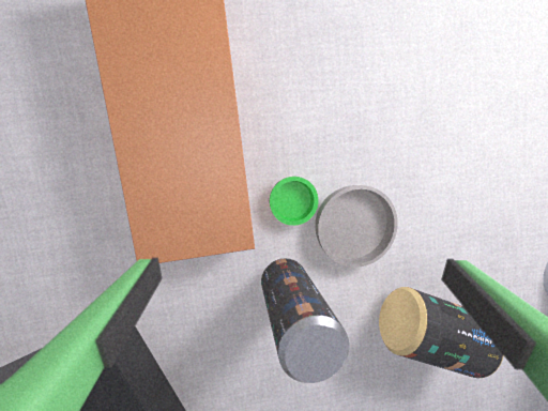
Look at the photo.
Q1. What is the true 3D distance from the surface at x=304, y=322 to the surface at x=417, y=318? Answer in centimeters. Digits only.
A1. 16.1

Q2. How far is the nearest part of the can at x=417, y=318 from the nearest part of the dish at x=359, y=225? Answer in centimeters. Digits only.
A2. 4.5

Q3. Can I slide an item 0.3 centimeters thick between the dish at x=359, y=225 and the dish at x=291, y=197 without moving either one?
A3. yes

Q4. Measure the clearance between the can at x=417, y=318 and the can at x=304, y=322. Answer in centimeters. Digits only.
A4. 10.3

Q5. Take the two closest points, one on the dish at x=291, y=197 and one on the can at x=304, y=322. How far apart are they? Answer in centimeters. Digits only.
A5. 4.0

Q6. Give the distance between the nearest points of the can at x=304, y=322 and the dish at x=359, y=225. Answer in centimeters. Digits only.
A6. 3.0

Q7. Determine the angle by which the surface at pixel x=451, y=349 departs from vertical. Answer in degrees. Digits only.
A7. 88

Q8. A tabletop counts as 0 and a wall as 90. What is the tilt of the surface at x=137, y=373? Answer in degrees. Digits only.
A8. 90

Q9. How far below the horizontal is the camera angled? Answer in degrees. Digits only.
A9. 78

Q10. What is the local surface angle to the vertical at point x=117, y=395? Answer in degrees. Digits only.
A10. 90

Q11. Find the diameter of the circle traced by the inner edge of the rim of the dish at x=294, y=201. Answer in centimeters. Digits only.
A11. 4.4

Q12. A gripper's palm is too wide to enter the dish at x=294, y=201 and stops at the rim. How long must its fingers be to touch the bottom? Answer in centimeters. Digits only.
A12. 1.1

